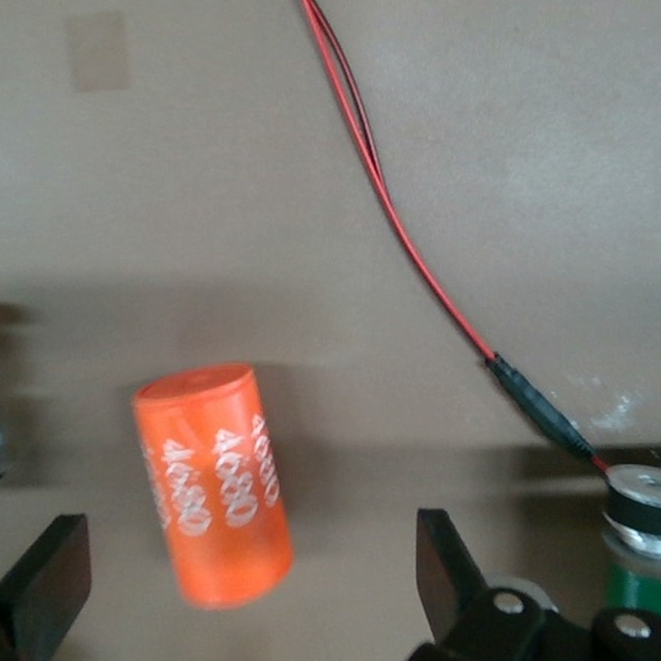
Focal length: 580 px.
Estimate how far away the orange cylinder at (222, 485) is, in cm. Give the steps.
True size ≈ 4.6 cm
Opposite edges: (155, 501), (276, 473)
Apparent size = √((276 - 155)² + (501 - 473)²) = 124 px
Distance = focal length · true size / apparent size = 580 · 4.6 / 124 = 21.5 cm
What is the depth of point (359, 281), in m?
0.239
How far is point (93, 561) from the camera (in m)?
0.255
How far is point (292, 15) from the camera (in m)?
0.225
